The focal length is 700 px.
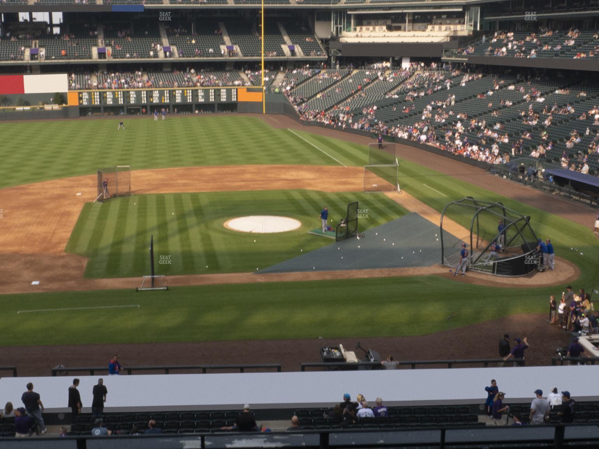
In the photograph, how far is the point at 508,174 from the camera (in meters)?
47.7

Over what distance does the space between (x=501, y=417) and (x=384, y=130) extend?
5305cm

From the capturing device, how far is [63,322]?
2287 centimetres

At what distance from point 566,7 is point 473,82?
1099 cm

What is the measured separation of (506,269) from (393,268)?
4404mm

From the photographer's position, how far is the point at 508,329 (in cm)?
2296

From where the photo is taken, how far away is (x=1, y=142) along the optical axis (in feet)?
206

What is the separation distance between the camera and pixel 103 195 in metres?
40.2

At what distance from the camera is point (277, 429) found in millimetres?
14795

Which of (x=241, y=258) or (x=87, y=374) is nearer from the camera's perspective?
(x=87, y=374)

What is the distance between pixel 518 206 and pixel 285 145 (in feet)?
87.7

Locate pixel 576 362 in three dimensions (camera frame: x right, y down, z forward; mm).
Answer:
(7330, 3662, 19105)

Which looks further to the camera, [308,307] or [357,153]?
[357,153]

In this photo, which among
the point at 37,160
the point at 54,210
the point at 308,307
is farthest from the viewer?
the point at 37,160

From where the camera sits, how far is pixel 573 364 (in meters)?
19.2

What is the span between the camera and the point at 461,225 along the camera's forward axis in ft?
114

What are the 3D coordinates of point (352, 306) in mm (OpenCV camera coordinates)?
(1834, 2876, 24635)

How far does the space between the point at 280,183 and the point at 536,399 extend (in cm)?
3189

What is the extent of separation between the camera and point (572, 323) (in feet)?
75.1

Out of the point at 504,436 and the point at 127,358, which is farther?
the point at 127,358

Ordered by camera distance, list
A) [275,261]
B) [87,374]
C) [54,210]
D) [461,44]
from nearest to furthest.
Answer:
[87,374] → [275,261] → [54,210] → [461,44]

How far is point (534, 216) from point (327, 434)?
3194 centimetres

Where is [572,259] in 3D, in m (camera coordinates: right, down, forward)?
(11.49, 1.47, 30.35)
